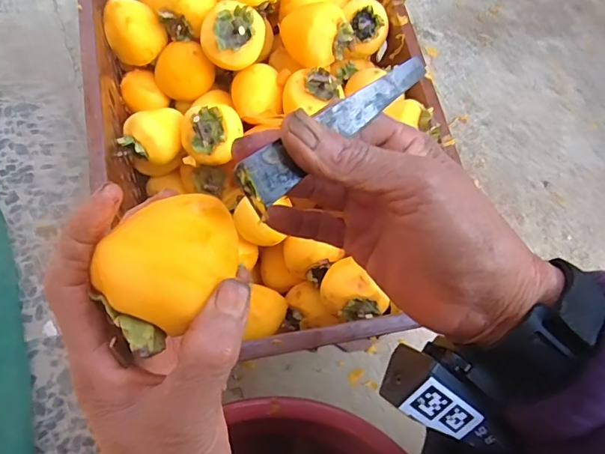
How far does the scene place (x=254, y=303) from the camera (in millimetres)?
454

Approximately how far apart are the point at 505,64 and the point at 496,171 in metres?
0.22

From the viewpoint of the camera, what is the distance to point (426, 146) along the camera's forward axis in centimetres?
22.4

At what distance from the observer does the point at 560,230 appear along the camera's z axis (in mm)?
744

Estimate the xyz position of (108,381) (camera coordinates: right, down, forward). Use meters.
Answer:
(-0.081, 0.065, 0.194)

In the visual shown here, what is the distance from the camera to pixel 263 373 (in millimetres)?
569

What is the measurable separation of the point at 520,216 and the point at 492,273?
593mm

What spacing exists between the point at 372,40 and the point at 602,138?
0.54 metres

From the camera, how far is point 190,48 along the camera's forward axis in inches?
19.58

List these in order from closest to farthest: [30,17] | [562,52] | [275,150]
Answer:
1. [275,150]
2. [30,17]
3. [562,52]

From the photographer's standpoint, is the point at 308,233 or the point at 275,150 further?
the point at 308,233

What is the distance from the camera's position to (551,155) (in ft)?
2.58

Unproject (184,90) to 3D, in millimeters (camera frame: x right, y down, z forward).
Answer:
(-131, -152, 520)

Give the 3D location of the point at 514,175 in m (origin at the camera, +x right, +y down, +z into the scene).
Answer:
(0.332, -0.081, 0.749)

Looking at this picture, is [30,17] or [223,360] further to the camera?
[30,17]

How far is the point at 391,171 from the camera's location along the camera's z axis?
0.20 meters

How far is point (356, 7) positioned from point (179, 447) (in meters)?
0.47

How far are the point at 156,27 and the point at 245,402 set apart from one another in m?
0.40

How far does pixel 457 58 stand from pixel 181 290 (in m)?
0.79

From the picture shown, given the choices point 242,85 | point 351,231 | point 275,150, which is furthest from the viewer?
point 242,85

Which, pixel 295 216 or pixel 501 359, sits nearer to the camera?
pixel 501 359

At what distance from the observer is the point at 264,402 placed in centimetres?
43.1

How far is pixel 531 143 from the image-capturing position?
79.0 centimetres
